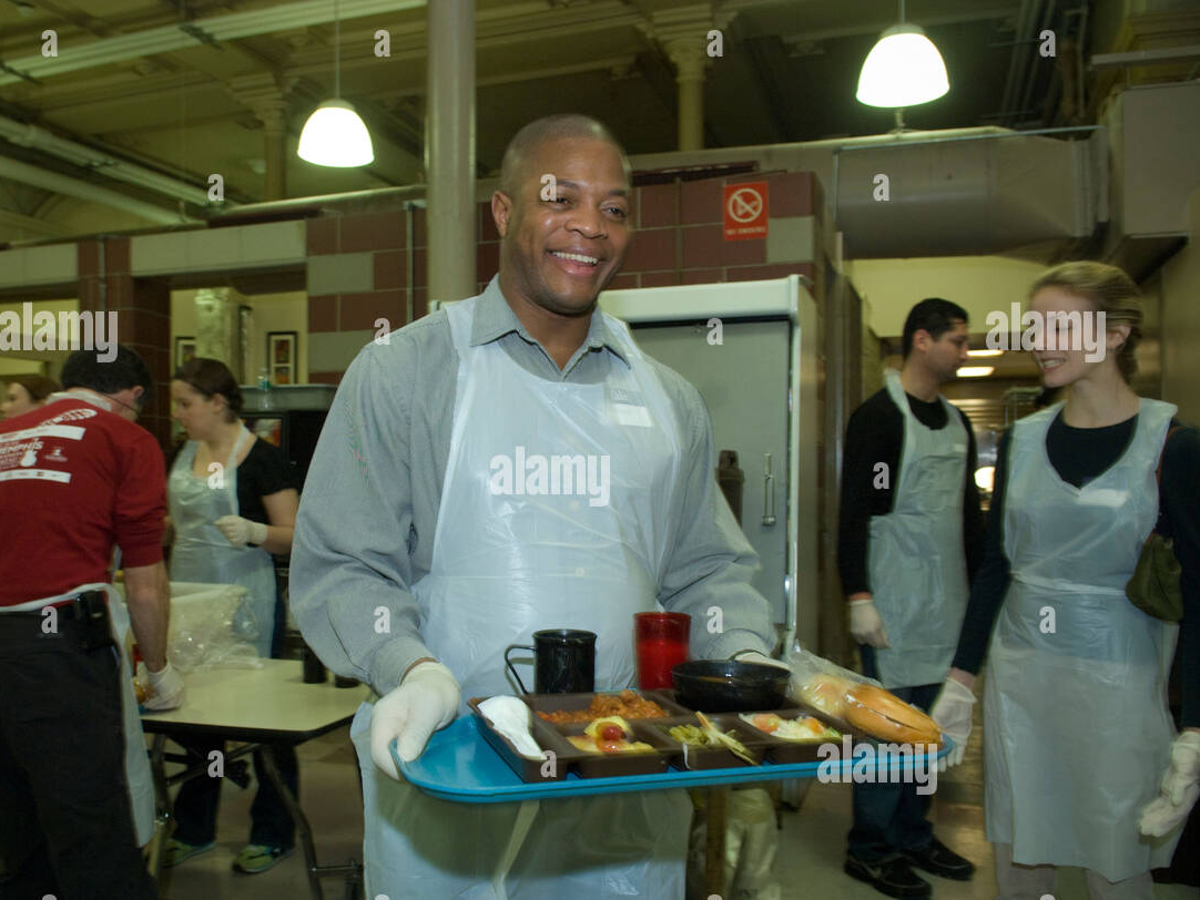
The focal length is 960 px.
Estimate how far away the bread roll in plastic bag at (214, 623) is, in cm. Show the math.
Endpoints: (210, 583), (210, 670)
Physical size ≈ 28.3 cm
Size in pixels = 670 − 583 = 87 px
Depth = focal length × physical size / size in pixels = 960 × 28.3 / 87 = 312.3 cm
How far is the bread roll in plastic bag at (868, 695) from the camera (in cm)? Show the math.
Endpoints: (785, 664), (942, 742)
Physical size ≈ 24.4 cm
Size in pixels = √((942 − 785)² + (742 − 664)²) = 175 px
Depth = focal length × physical size / size in pixels = 960 × 24.4 / 175 = 133.9 cm
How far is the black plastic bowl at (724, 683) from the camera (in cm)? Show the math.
Endpoints: (672, 686), (789, 686)
Physical size ≈ 16.6 cm
Size in pixels = 789 − 672 = 117 px
Depth = focal length × physical size / size in pixels = 960 × 16.6 / 117 = 136.2 cm
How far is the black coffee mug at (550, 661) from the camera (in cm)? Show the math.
Endpoints: (504, 659), (596, 659)
Physical size ≈ 13.1 cm
Size in pixels = 596 − 504 = 92 px
Depth = focal length × physical size / size in pixels = 960 × 13.1 / 92 = 136.7 cm
